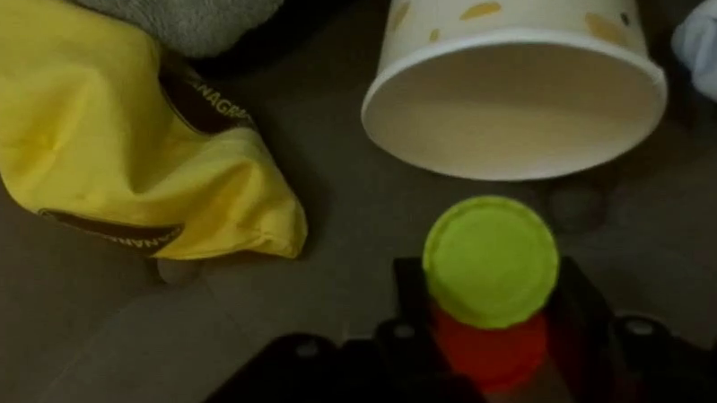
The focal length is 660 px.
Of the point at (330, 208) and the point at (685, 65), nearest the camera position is the point at (685, 65).
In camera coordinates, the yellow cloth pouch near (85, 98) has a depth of 21.8 centimetres.
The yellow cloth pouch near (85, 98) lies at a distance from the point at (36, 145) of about 2.8 centimetres.
